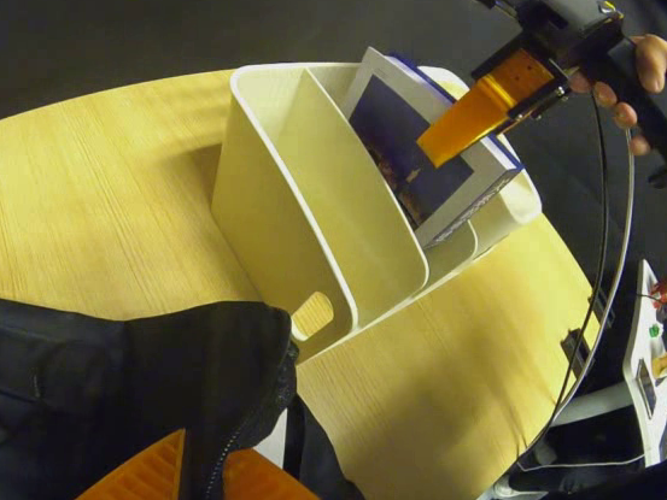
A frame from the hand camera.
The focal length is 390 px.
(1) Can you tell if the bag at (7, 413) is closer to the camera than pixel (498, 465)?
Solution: Yes
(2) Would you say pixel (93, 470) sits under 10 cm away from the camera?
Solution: No
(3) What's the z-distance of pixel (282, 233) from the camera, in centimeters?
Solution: 31.8 cm
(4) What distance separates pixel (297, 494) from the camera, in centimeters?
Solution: 9.1 cm
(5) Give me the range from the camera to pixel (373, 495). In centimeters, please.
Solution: 34.1 cm
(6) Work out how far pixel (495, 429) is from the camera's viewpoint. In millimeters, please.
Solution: 449 mm
